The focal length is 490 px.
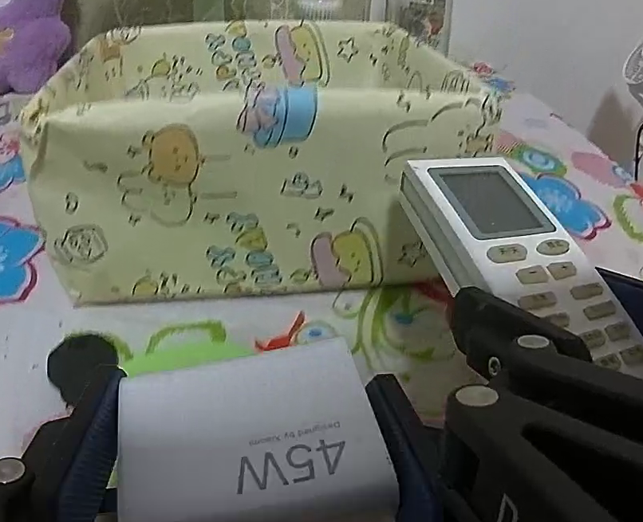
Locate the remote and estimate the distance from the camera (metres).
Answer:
[518,244], 0.146 metres

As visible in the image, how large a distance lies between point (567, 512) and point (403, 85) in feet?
0.863

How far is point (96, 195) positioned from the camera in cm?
17.8

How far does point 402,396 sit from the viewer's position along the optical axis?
10.5cm

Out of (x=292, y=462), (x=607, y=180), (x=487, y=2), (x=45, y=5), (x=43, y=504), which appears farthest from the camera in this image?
(x=487, y=2)

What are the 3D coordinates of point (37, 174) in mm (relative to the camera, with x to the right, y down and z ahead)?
(-108, -34, 165)

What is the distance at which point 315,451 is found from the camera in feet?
0.309

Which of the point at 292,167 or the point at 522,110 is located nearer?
the point at 292,167

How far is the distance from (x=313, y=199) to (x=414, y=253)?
0.058 metres

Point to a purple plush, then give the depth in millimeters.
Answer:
[17,8], 420 millimeters

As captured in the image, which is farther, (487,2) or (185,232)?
(487,2)

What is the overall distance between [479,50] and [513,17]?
7.9 cm

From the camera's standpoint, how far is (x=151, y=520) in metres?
0.081

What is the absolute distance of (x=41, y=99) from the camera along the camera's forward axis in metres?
0.171

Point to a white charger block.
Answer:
[254, 450]

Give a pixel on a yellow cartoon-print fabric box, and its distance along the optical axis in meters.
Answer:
[254, 164], 0.180 meters

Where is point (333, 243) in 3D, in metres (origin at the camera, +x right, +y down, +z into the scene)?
(0.005, -0.007, 0.212)

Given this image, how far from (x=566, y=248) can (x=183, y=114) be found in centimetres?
13.7

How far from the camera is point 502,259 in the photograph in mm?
141

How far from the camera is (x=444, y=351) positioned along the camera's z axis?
0.211 m

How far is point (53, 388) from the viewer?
6.98 inches
